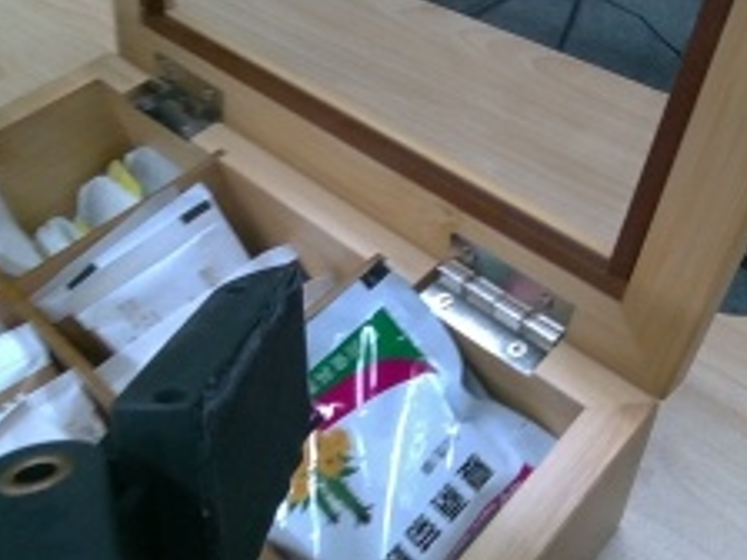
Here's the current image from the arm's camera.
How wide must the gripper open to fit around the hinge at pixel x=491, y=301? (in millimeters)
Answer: 21 mm
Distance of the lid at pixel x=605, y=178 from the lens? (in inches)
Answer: 12.5 in
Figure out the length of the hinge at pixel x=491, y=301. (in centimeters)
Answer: 3.7 cm
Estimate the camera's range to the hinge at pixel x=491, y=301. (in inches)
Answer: 7.2 in
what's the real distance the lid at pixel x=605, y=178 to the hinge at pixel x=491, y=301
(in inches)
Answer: 6.0 in
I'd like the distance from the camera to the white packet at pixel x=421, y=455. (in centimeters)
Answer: 17.3 cm
